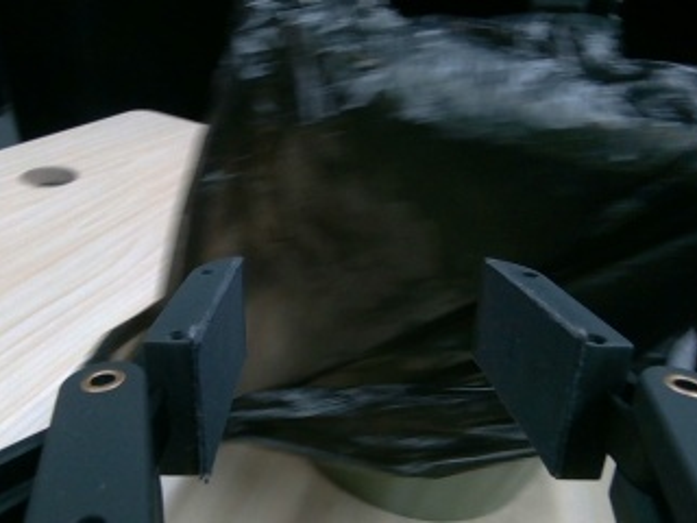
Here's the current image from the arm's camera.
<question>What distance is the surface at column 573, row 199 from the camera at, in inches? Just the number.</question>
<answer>5.0</answer>
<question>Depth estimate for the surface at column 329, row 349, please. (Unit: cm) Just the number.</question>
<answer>16.7</answer>
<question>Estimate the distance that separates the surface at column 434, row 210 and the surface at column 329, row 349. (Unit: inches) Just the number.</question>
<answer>2.4</answer>
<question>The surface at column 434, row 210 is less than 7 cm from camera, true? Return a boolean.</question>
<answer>false</answer>
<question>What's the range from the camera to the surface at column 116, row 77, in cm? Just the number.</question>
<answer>153.1</answer>
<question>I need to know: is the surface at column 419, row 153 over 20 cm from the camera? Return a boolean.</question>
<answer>false</answer>
